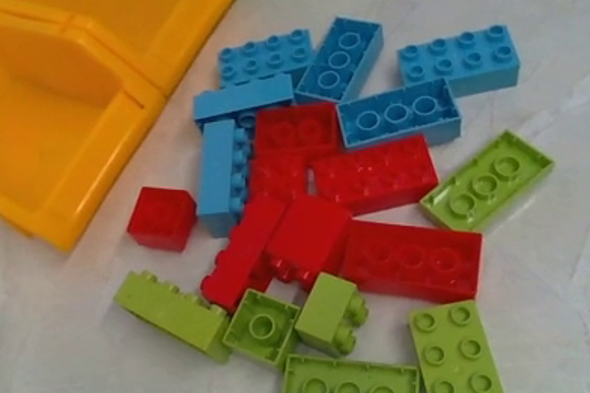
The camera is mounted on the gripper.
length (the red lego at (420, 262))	6.3 cm
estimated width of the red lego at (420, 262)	3.5 cm
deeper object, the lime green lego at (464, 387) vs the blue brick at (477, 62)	The blue brick
